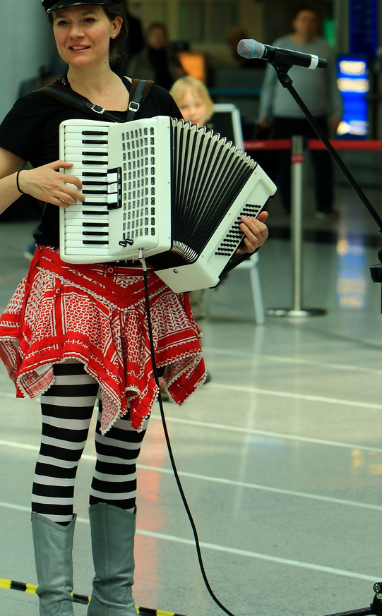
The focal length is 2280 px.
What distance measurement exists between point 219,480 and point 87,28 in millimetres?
3709

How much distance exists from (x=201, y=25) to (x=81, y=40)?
4216cm

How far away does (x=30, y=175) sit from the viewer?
5700 millimetres

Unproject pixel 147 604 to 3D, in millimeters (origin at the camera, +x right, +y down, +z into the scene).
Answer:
(-131, 889, 6826)

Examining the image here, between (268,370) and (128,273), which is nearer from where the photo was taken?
(128,273)

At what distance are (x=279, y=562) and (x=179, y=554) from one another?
0.34m

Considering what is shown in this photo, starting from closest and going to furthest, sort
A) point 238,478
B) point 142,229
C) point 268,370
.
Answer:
point 142,229 < point 238,478 < point 268,370

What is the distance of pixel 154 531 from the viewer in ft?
26.6

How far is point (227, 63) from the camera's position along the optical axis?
44804 mm

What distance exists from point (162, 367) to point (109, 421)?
514mm

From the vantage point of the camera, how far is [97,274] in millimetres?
5916

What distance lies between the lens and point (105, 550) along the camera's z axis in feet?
20.3

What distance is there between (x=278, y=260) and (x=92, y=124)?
626 inches

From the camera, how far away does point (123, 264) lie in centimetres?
596

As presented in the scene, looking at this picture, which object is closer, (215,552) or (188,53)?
(215,552)

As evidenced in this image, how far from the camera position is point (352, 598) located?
6920 mm

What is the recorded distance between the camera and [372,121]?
3751cm

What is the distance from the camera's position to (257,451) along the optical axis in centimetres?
1008

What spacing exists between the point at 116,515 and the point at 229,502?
2631mm

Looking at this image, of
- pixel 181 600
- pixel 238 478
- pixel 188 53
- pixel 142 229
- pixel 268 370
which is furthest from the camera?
pixel 188 53

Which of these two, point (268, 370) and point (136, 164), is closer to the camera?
point (136, 164)

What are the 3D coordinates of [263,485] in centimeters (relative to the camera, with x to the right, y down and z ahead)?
(29, 72, 918)

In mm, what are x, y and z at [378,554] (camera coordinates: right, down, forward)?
(635, 833, 7698)
